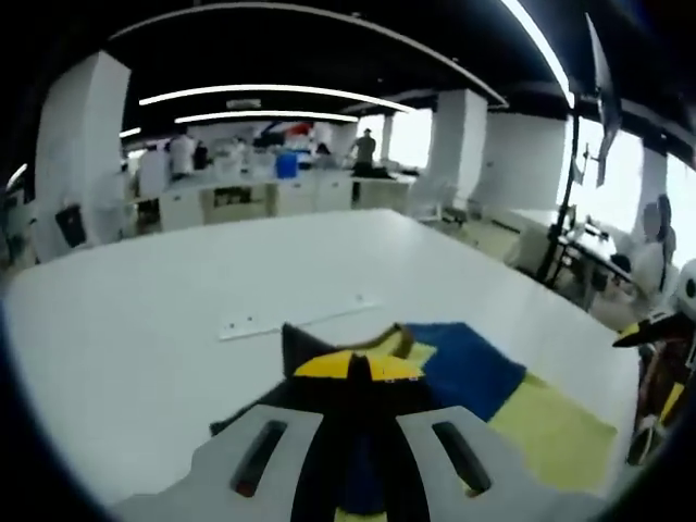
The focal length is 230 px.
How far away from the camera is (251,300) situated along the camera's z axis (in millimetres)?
382

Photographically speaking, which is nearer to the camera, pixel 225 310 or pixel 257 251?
pixel 225 310

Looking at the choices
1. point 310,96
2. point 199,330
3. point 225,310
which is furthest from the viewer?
point 310,96

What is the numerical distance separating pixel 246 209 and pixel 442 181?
3.368 meters

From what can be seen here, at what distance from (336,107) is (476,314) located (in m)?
7.035

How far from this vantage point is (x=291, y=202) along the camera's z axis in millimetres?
2116

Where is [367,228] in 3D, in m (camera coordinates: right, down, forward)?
(0.036, -0.093, 0.810)

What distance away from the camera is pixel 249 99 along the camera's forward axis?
15.266ft

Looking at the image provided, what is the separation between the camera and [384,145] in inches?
227.63

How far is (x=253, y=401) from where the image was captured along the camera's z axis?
8.10 inches

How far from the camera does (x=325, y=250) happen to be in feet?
1.988

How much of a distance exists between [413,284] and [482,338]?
19.8 cm

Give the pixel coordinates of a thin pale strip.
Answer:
(294, 319)

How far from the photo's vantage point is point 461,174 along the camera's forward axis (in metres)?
3.796

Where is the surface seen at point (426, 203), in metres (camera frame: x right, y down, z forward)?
(0.790, -0.579, 2.473)

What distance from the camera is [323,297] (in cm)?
41.6

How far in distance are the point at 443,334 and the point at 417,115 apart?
19.630 feet

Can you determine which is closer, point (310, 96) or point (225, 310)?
point (225, 310)
